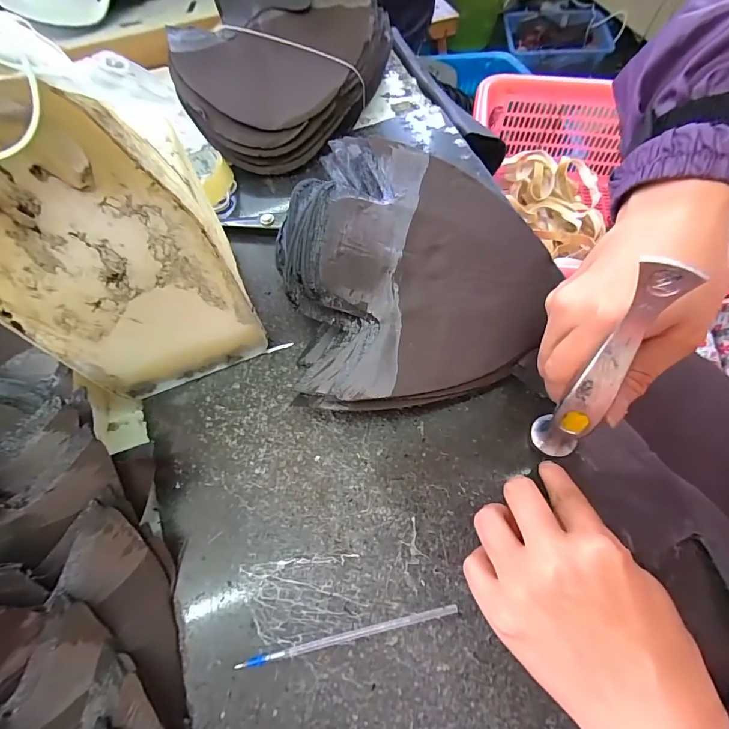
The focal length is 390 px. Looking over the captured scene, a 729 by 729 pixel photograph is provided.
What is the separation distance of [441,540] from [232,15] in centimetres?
50.1

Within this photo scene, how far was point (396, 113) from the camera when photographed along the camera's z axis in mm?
441

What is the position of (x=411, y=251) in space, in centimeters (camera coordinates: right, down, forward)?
(3.3, -7.9, 27.4)

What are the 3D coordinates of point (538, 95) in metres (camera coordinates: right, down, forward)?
(0.292, -0.449, 0.655)

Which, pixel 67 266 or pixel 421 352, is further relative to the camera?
pixel 421 352

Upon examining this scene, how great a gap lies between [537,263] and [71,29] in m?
0.581

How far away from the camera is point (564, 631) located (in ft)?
0.567

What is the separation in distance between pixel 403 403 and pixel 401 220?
0.131m

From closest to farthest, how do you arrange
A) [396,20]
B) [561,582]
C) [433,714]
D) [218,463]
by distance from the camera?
[561,582], [433,714], [218,463], [396,20]

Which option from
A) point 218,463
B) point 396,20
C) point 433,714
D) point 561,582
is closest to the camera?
point 561,582

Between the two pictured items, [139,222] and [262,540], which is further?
[262,540]

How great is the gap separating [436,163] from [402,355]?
0.155m

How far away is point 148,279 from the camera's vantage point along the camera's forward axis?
210 mm

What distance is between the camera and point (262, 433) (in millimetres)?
276

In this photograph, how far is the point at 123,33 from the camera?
0.465 m

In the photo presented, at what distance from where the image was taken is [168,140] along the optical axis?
23.3cm

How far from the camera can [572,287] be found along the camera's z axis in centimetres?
20.8

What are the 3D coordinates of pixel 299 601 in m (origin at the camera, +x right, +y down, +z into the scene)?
(-0.038, 0.140, 0.232)

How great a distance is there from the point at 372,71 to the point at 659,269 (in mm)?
375

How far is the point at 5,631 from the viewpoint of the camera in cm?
20.4

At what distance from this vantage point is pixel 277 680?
21.7cm

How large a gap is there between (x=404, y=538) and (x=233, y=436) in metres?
0.134

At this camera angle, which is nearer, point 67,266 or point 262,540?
point 67,266
